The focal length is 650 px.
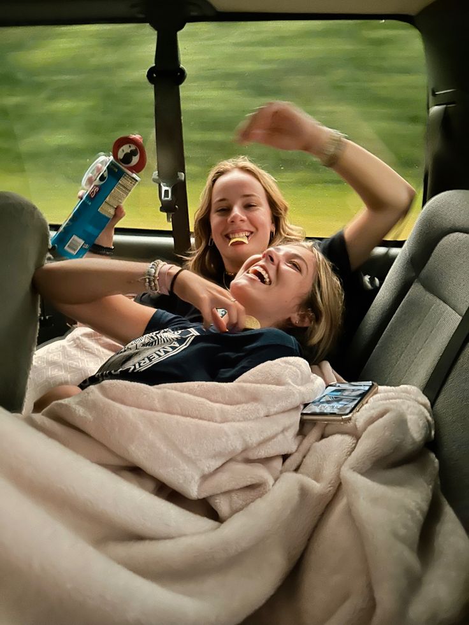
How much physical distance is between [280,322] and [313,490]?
330mm

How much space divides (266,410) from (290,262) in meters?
0.31

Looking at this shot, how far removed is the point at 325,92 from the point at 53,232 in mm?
480

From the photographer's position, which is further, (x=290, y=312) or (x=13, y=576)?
(x=290, y=312)

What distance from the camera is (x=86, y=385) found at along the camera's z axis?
39.8 inches

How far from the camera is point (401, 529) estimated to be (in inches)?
29.5

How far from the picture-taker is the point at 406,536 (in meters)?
0.75

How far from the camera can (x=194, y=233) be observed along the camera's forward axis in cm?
113

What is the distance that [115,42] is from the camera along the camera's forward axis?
104cm

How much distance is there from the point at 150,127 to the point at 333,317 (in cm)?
45

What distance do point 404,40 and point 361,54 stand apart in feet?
0.22

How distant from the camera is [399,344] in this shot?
1.10m

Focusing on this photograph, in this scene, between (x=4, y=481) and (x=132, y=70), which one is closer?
(x=4, y=481)

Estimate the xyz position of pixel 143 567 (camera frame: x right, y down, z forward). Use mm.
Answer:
(-98, 275, 700)

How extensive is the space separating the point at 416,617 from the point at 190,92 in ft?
2.71

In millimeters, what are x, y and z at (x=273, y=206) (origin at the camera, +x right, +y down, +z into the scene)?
(63, -172, 1060)

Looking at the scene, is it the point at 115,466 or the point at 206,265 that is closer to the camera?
the point at 115,466

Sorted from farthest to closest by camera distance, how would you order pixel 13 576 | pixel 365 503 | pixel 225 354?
1. pixel 225 354
2. pixel 365 503
3. pixel 13 576

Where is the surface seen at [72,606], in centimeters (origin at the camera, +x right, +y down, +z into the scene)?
(-16, 28, 63)

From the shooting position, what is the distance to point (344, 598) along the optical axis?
0.73 metres

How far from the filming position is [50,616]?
629 millimetres

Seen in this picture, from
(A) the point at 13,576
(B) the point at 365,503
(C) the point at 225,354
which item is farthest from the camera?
(C) the point at 225,354

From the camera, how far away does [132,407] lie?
2.66 ft
